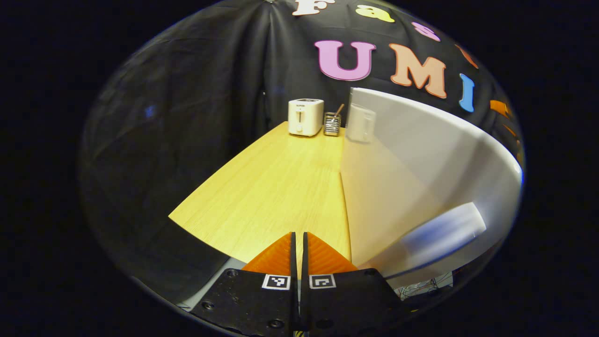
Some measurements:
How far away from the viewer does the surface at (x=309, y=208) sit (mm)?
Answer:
281mm.
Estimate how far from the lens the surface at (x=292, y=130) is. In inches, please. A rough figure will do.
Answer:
23in.
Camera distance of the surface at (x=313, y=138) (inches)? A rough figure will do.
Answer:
23in.
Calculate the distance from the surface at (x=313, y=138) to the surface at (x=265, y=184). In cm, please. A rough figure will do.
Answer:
34cm.
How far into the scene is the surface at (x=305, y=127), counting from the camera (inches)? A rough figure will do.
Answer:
22in.
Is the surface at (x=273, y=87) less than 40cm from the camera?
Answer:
No.
